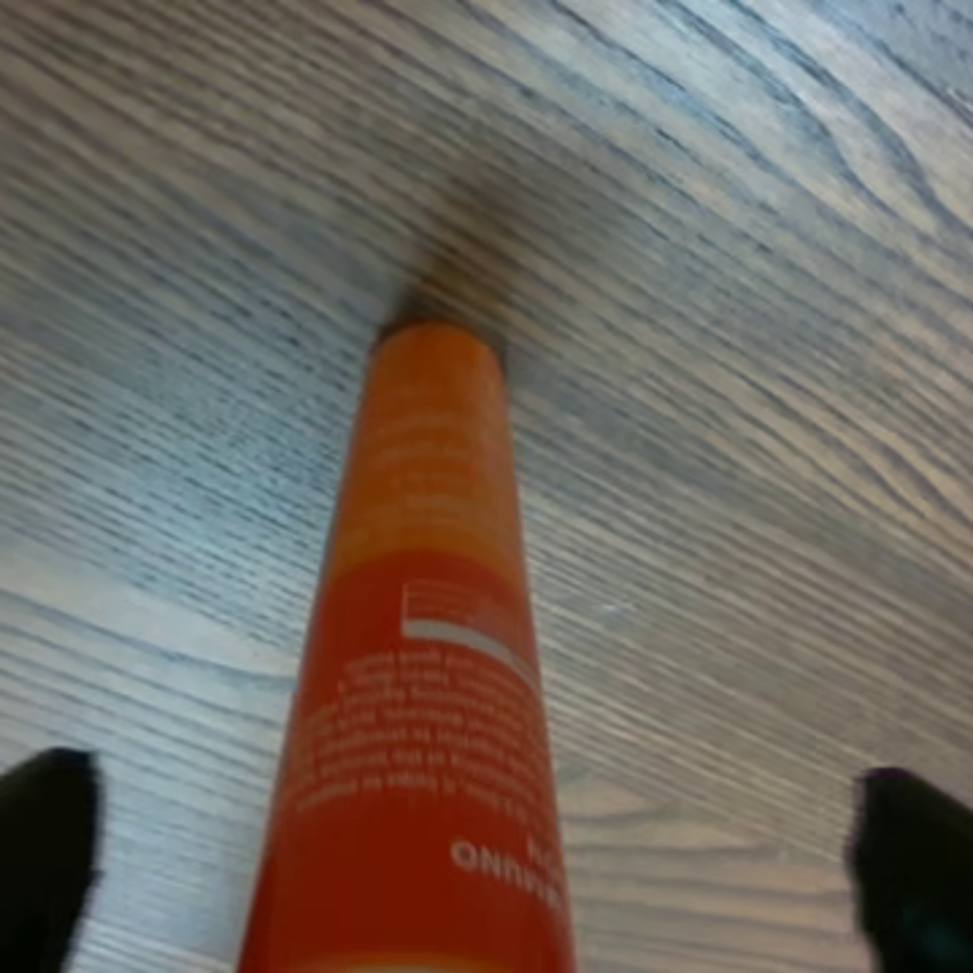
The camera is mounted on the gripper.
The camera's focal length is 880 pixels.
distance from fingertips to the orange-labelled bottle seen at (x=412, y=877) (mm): 32
